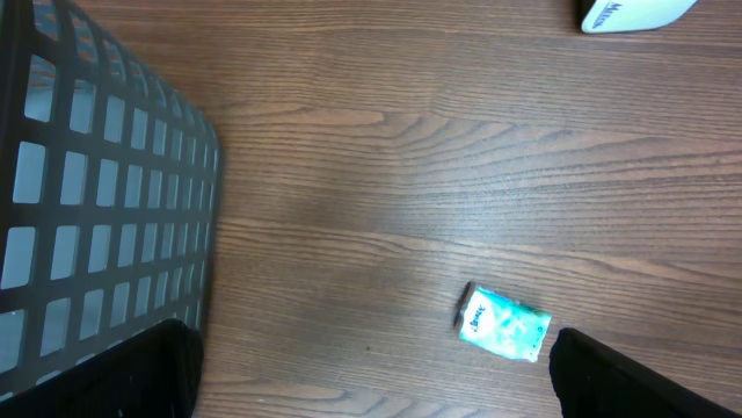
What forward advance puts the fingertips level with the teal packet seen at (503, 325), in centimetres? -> 19.1 centimetres.
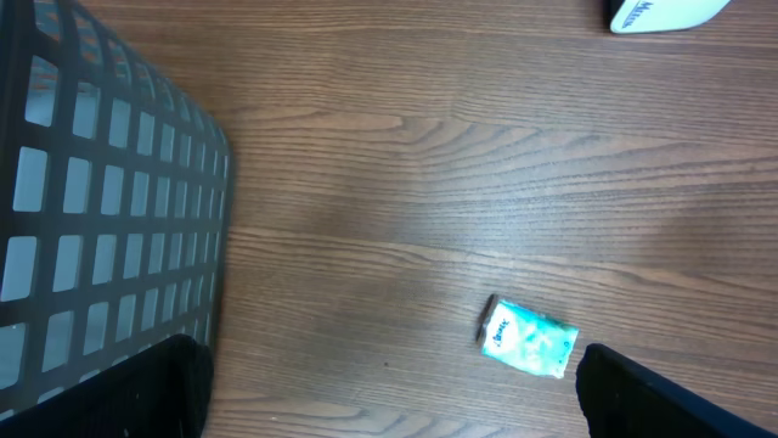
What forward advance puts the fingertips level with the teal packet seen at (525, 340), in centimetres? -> 19.2 centimetres.
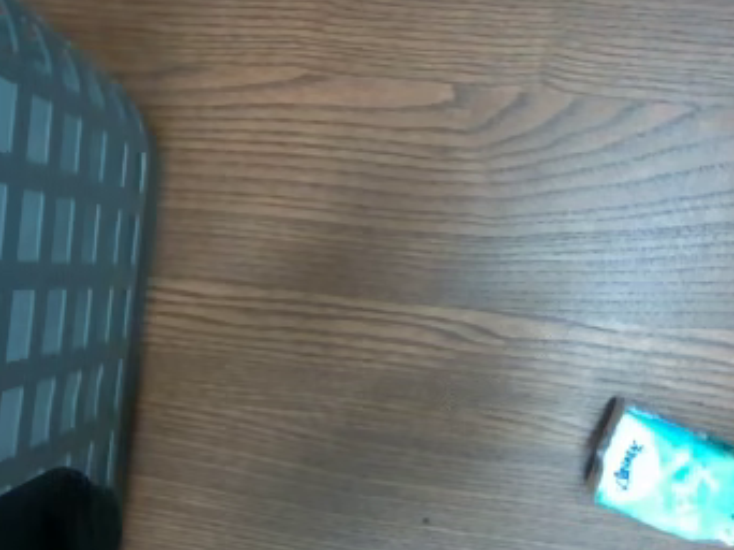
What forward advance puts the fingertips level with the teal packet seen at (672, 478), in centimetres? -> 19.2 centimetres.
